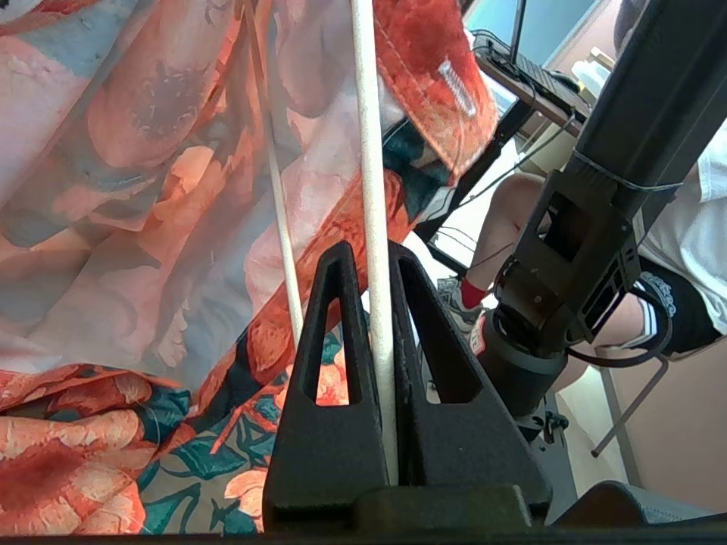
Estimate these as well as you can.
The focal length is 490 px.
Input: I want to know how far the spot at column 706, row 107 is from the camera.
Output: I'd estimate 28.3 centimeters.
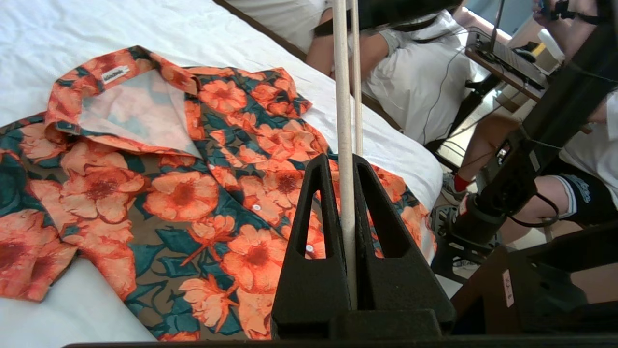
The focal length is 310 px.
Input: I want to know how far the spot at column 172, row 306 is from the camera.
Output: I'd estimate 36.4 centimeters.
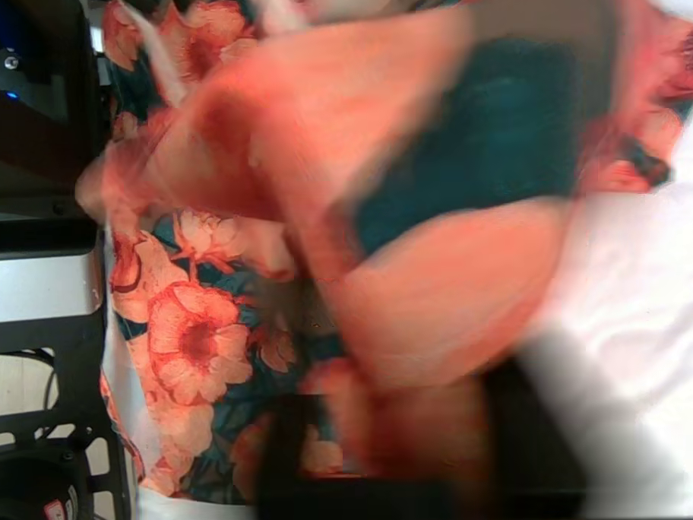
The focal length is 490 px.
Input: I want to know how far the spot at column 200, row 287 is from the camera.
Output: I'd estimate 41.9 centimeters.
